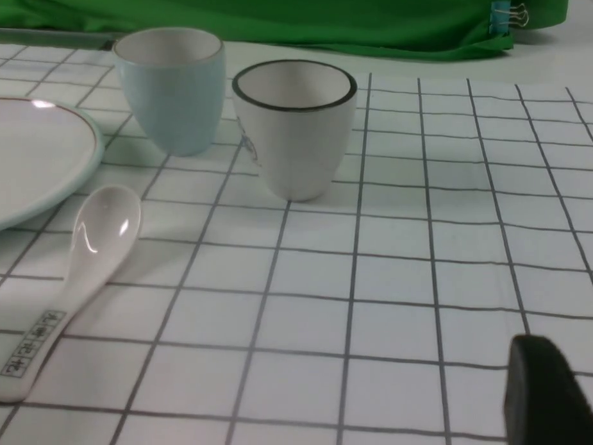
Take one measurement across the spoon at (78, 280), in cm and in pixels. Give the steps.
Real size ≈ 12.9 cm
Opposite edges: (16, 401), (126, 188)
Size in the image = √((126 − 16)² + (401 − 188)²) = 240 px
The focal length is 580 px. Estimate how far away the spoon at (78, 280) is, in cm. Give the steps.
Depth = focal length × real size / size in the image = 580 × 12.9 / 240 = 31.2 cm
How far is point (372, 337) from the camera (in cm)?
30.2
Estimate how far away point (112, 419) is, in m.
0.26
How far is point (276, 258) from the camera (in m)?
0.35
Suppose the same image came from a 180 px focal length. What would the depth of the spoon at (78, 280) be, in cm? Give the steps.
Depth = focal length × real size / size in the image = 180 × 12.9 / 240 = 9.7 cm
